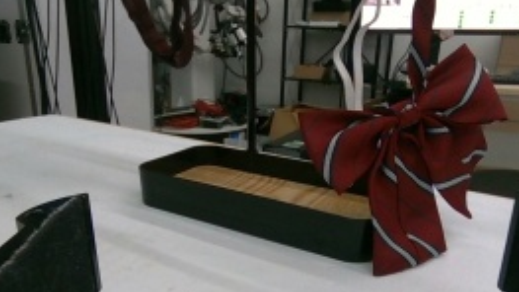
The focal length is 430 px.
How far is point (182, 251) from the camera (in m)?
0.277
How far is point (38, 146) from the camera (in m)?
0.512
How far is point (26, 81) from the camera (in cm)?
203.7
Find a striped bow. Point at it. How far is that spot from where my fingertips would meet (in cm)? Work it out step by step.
Where the fingertips would meet: at (286, 217), depth ≈ 11.2 cm
Striped bow: at (409, 154), depth ≈ 27.0 cm
Ahead = object depth − fingertip depth = 27.0 − 11.2 = 15.8 cm
Right of the fingertips ≈ 9.0 cm
Down from the fingertips ≈ -3.0 cm
Distance = √(ahead² + right² + down²) = √(15.8² + 9.0² + (-3.0)²) = 18.4 cm
